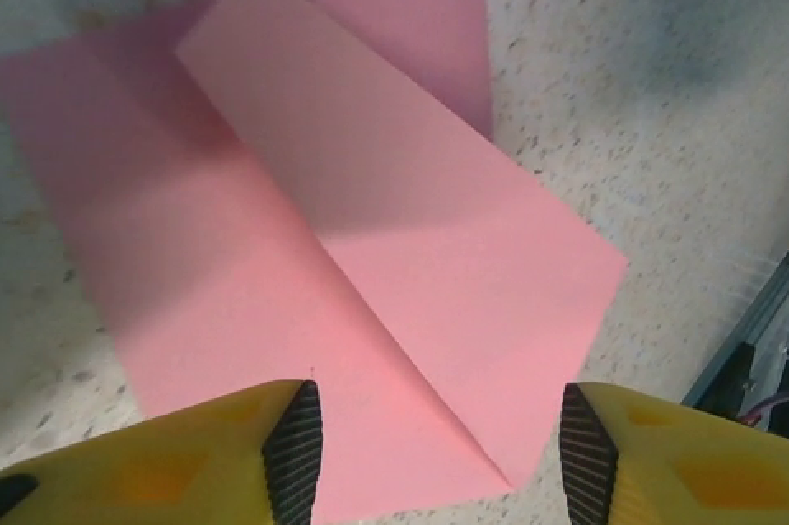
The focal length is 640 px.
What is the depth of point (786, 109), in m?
0.398
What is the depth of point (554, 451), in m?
0.253
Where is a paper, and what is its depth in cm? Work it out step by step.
Location: (287, 214)
Opposite edges: (114, 337), (511, 163)
Span in pixels = sqrt((511 - 114)^2 + (337 - 163)^2) = 433 px
Actual span ≈ 7.3 cm
Distance = focal length * actual span / span in pixels = 640 * 7.3 / 433 = 10.8 cm
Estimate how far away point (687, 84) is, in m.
0.253
